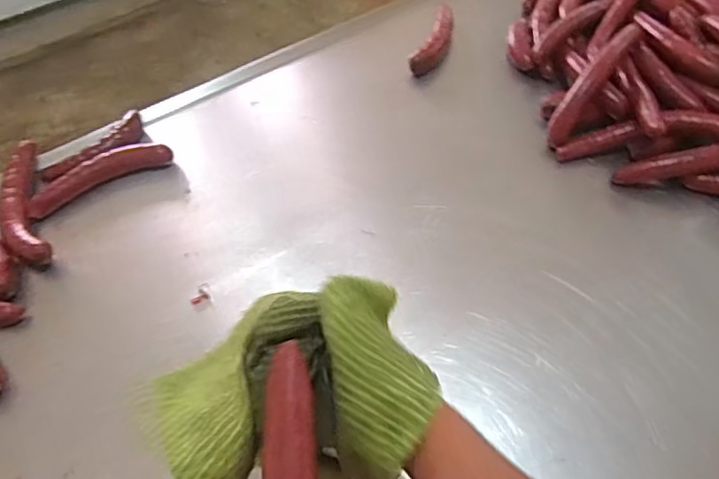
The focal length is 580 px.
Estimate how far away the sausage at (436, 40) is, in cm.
120.9
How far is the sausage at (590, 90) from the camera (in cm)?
105.3
